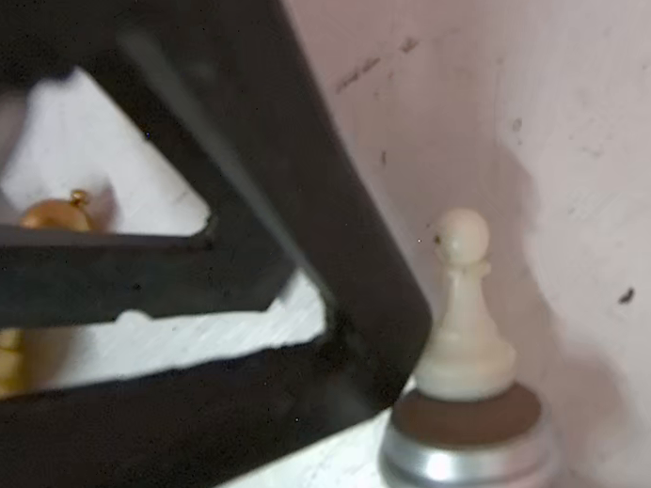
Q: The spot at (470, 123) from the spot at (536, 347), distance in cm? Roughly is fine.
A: Straight line: 4 cm.
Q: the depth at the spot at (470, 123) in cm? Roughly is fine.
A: Maybe 11 cm.
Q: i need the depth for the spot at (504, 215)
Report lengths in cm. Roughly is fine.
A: 10 cm.
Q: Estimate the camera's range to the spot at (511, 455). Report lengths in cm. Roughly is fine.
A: Somewhere near 8 cm.
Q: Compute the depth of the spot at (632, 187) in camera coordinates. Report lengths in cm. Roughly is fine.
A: About 9 cm from the camera.
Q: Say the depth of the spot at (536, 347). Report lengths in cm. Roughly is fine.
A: Looks like 10 cm.
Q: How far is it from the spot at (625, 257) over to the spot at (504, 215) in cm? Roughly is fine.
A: They're about 2 cm apart.
